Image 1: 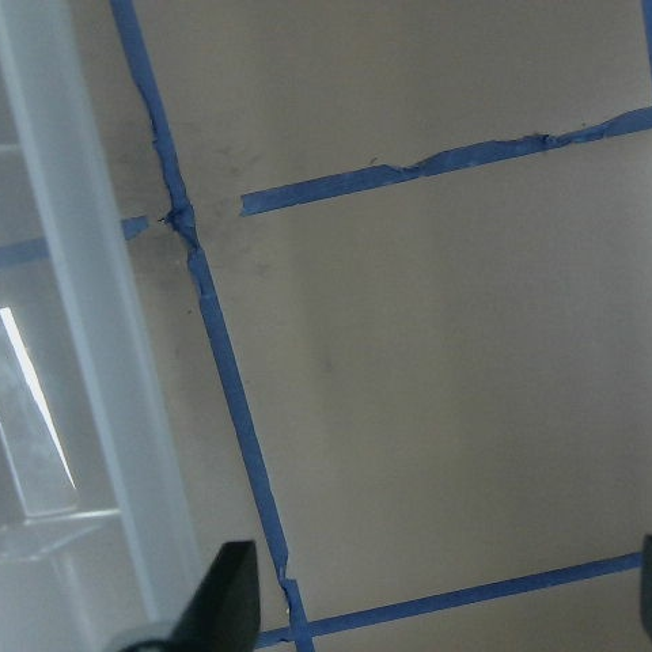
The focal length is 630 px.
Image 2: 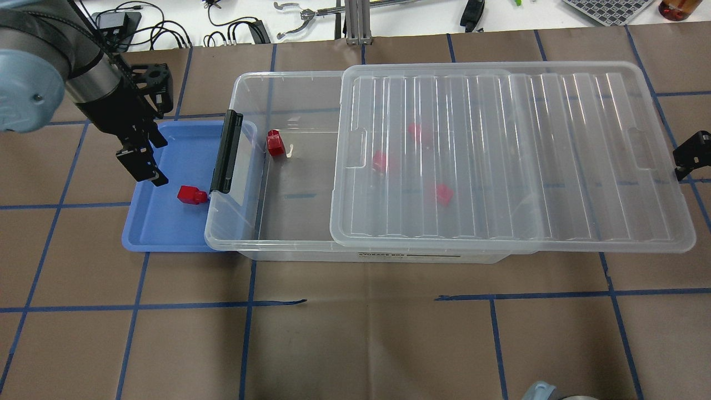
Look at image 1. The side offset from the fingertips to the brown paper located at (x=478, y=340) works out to 1 in to the right.
